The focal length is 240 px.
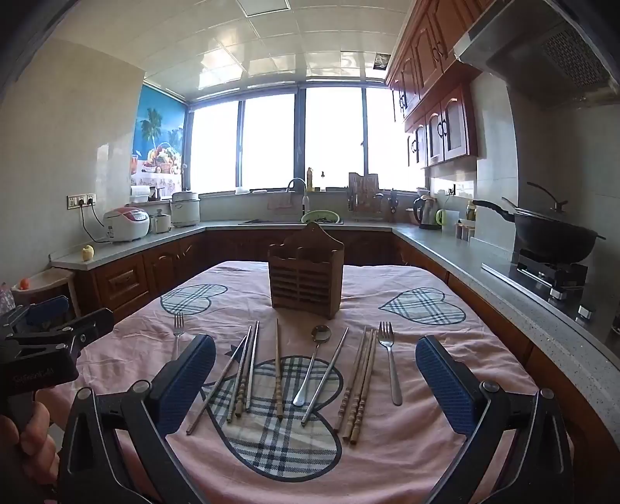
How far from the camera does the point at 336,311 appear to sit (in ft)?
1.623

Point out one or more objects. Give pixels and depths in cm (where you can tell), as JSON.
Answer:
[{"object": "sink", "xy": [294, 220]}, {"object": "pink cloth", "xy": [413, 430], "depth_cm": 20.2}, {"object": "stove", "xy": [548, 274]}, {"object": "wooden utensil holder", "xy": [306, 277], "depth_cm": 47.0}, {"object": "spoon", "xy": [301, 393], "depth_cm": 27.5}]

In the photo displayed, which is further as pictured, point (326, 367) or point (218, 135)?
point (218, 135)

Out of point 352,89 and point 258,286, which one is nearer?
point 258,286

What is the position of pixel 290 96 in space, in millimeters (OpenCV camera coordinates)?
(-257, -1791, 2053)

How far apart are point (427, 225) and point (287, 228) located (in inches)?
41.42

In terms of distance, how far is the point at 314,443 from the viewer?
198 mm

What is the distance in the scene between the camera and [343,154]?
223.3cm

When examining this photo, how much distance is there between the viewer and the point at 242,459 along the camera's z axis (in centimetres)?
17.0

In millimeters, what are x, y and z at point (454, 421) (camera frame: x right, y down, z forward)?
(51, 57, 62)

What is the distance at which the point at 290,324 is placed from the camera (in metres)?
0.457

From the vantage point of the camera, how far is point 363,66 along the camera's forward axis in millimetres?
1599

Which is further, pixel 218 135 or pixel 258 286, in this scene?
pixel 218 135

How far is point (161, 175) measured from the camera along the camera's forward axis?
1861 millimetres

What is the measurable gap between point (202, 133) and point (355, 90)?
68.89 inches

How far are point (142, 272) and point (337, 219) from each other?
4.995 feet

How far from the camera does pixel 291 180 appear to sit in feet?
7.111

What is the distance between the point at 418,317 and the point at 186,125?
287.3 centimetres
